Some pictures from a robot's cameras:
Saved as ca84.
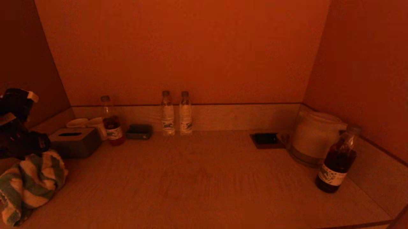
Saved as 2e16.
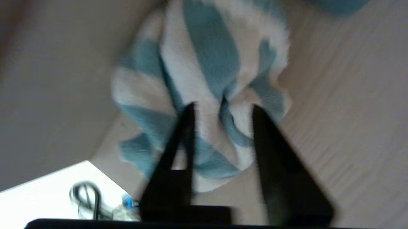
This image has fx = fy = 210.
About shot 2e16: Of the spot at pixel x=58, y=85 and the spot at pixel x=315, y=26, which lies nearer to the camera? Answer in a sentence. The spot at pixel x=58, y=85 is closer to the camera.
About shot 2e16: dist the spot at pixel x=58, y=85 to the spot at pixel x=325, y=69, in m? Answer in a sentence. It's about 0.256m.
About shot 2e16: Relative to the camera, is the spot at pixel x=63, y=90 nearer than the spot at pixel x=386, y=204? yes
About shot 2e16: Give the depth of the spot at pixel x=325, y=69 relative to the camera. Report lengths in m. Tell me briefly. Looks like 0.224m.
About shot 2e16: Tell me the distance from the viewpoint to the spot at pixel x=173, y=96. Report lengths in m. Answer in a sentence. It's about 0.176m away.
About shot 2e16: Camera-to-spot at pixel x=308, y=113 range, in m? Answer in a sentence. It's roughly 0.230m from the lens.
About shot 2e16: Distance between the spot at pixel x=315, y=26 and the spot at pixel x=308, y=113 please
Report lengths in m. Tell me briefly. About 0.095m apart.
